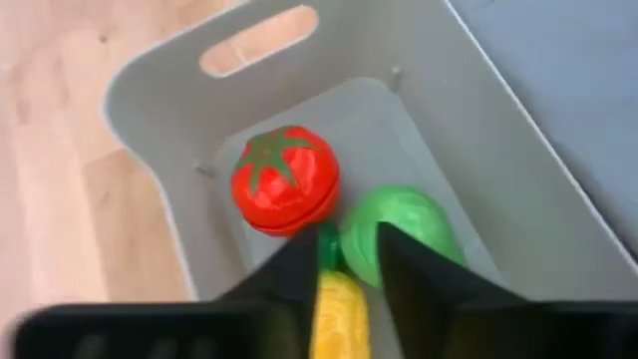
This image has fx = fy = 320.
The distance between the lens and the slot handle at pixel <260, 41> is 20.4 centimetres.
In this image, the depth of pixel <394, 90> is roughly 18.3 centimetres.
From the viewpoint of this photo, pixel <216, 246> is 15.6 centimetres away.
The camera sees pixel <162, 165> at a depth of 14.4 centimetres.
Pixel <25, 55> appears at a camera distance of 22.4 centimetres.
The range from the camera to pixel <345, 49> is 17.9 centimetres.
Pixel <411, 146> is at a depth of 17.7 centimetres.
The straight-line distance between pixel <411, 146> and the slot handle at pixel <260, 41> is 11.5 centimetres.
